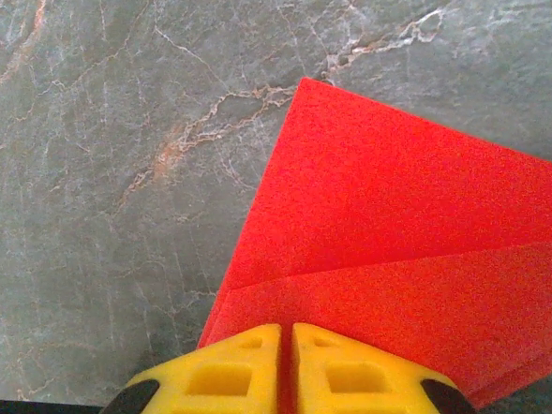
Tell me the distance from the viewpoint to the red sheet near (407, 234). [cm] 7.7 cm
Please give distance of the spot at pixel (319, 374) from the red sheet near (407, 234). [cm] 3.3 cm
The spot at pixel (521, 146) is less than 4 cm from camera, true? True or false? false
